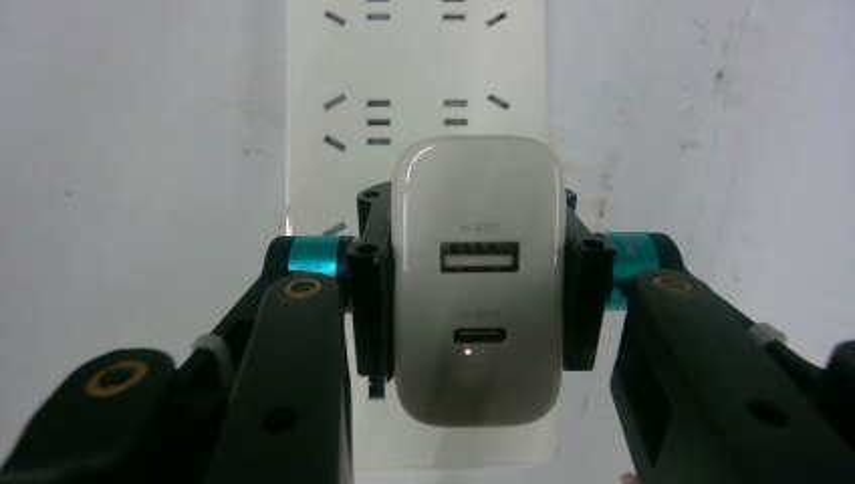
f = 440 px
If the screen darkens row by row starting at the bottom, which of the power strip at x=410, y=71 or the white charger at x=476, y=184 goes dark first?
The white charger.
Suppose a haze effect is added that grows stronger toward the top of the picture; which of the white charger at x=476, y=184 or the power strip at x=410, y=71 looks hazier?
The power strip.
